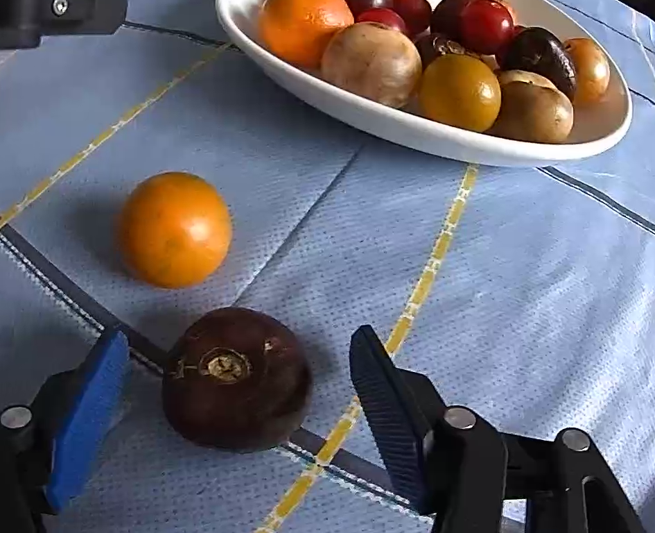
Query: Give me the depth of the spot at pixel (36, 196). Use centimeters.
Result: 15.5 centimeters
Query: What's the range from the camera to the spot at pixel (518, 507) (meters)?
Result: 0.113 meters
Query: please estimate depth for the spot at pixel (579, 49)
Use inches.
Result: 7.5 inches
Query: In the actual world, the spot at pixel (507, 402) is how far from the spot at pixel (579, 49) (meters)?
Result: 0.193 meters
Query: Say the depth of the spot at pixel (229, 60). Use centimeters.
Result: 21.8 centimeters
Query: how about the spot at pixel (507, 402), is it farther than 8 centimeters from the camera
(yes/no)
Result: Yes
